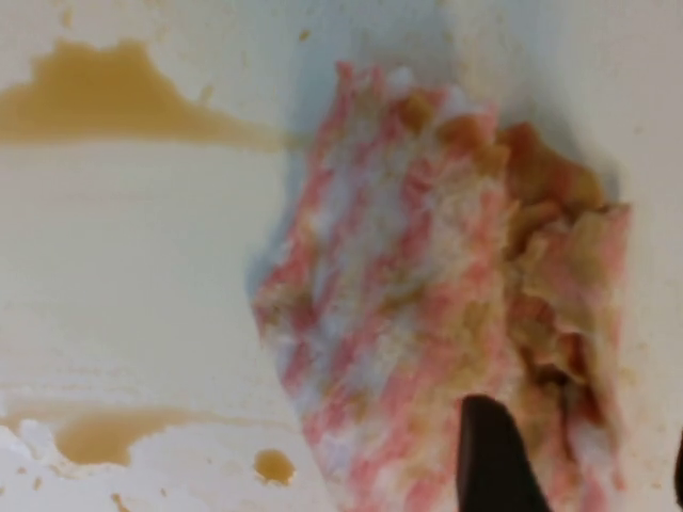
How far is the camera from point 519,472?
0.089 metres

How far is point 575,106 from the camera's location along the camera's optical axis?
0.624 feet

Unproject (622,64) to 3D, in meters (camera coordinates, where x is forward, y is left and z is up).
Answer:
(0.188, -0.084, 0.058)

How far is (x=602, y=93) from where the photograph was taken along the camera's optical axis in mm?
190

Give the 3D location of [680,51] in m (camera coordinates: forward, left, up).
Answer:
(0.188, -0.101, 0.062)

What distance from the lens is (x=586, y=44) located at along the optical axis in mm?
187

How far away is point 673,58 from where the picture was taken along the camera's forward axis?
0.618 feet

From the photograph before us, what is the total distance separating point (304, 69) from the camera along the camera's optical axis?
0.181 m

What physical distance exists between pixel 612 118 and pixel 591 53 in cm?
2.0

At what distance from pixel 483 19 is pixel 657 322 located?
0.105 metres

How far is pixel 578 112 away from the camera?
0.623 feet

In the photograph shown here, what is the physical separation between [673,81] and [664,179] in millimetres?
28

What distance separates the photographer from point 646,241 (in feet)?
0.636

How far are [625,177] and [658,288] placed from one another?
0.036m

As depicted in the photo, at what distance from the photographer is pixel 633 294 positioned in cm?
19.6

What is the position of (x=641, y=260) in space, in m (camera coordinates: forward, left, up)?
(0.195, -0.092, 0.001)

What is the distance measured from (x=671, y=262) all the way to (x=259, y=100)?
5.22 inches

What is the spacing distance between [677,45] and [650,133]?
0.026m
